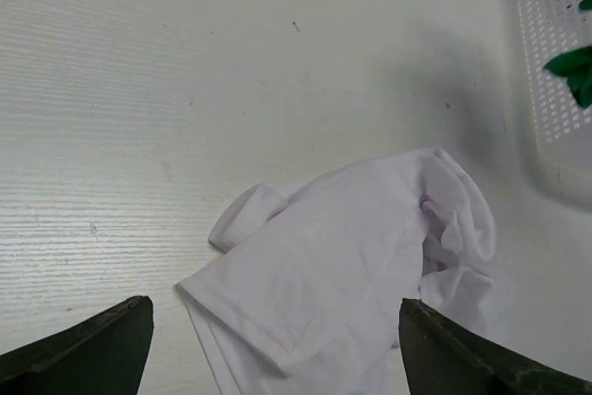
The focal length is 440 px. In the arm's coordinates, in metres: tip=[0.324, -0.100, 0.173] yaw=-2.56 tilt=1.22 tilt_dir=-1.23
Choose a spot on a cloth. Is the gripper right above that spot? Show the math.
Cloth: at (293, 313)
Going straight down, the gripper lands at: (142, 339)
Gap right in the image: about 0.093 m
Gap up in the image: about 0.021 m
Image right, in the arm's axes = (cos(yaw), sin(yaw)) = (cos(-2.56), sin(-2.56)) = (-0.836, -0.549)
Image up, in the arm's axes = (-sin(yaw), cos(yaw)) = (0.549, -0.836)
Move = gap right * image right + gap up * image up = 0.093 * (-0.836, -0.549) + 0.021 * (0.549, -0.836) = (-0.066, -0.069) m
Target = tip + move = (0.324, -0.100) + (-0.066, -0.069) = (0.258, -0.169) m
Length of the move = sqrt((-0.066)^2 + (-0.069)^2) = 0.095 m
Lined up (within 0.02 m)? 0.095 >= 0.02, so no
